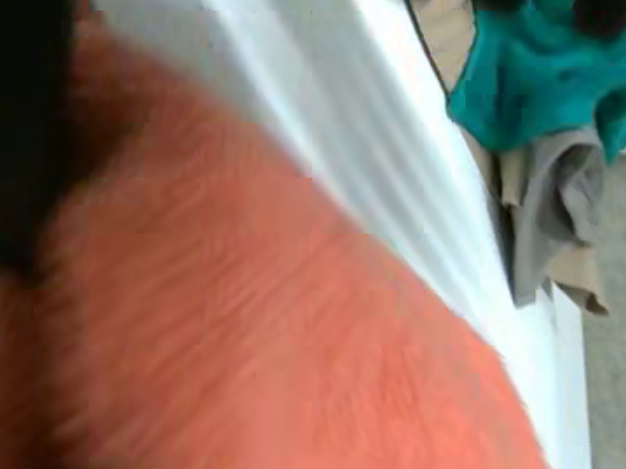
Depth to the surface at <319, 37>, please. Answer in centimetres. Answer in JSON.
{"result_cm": 29.3}
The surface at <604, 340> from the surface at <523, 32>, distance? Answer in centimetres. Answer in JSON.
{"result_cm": 42.2}
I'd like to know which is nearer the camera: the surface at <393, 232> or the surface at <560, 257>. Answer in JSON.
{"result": "surface at <393, 232>"}
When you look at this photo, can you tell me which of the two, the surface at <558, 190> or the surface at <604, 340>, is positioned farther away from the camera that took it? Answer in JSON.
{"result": "surface at <604, 340>"}
